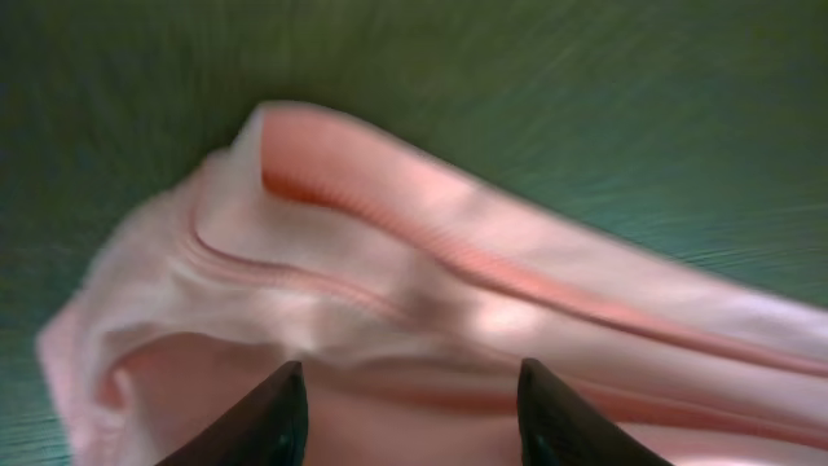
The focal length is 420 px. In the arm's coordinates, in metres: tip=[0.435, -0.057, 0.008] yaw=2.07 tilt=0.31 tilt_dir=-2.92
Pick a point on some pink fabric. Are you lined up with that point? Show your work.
Pink fabric: at (329, 254)
Going straight down, the gripper lands at: (409, 372)
Gap right in the picture: about -0.018 m
Gap up in the picture: about 0.029 m
Picture right, in the arm's axes = (cos(yaw), sin(yaw)) = (cos(2.07), sin(2.07)) = (-0.479, 0.878)
Picture up, in the arm's axes = (-sin(yaw), cos(yaw)) = (-0.878, -0.479)
Move = gap right * picture right + gap up * picture up = -0.018 * (-0.479, 0.878) + 0.029 * (-0.878, -0.479) = (-0.017, -0.030) m
New position = tip + move = (0.435, -0.057) + (-0.017, -0.030) = (0.418, -0.087) m
Distance to move = sqrt((-0.017)^2 + (-0.030)^2) = 0.034 m
Lined up (within 0.02 m)? 0.034 >= 0.02, so no
